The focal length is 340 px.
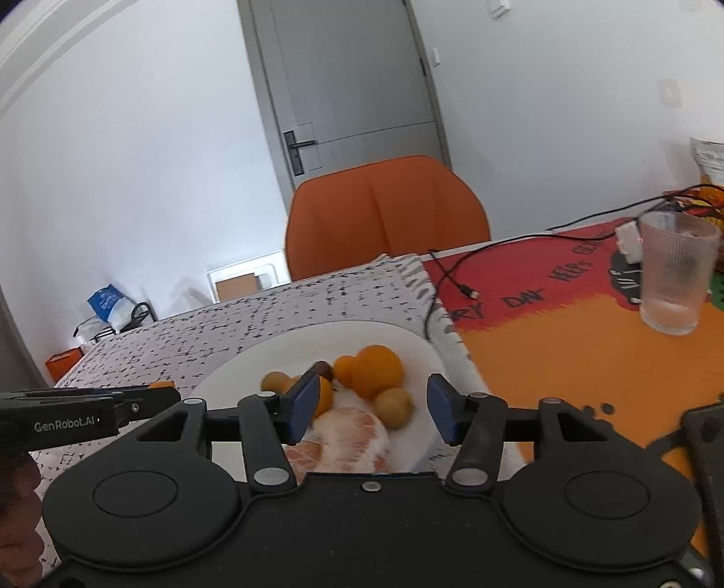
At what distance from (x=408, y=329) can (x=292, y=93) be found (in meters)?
1.585

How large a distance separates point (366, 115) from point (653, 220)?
1583 mm

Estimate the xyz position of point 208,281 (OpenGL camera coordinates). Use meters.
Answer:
(-0.934, 0.099, -1.766)

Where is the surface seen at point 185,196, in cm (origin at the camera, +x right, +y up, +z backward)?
(-101.2, 55.3, -157.3)

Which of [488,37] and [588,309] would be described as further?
[488,37]

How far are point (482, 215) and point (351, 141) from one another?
3.528 feet

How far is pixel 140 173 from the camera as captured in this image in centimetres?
147.1

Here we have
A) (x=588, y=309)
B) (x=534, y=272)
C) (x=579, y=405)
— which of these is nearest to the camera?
(x=579, y=405)

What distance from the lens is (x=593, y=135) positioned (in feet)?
1.956

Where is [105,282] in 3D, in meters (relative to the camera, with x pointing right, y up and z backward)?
(-1.713, 0.109, -1.665)

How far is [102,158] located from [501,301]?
7.113ft

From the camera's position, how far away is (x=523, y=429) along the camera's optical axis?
83 mm

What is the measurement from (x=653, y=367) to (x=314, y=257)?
657 mm

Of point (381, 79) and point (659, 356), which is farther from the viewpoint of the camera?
point (381, 79)

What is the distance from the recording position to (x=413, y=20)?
51.88 inches

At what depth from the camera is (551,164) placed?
0.816 m

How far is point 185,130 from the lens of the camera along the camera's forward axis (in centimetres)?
143.0

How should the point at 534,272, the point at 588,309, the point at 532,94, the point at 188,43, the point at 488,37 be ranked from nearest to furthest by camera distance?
the point at 588,309 → the point at 534,272 → the point at 532,94 → the point at 488,37 → the point at 188,43

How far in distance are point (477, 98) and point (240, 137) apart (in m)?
1.154

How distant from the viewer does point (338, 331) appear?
300mm

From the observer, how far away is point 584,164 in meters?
0.668

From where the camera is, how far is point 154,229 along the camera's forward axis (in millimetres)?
1609

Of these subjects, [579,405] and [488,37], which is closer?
[579,405]
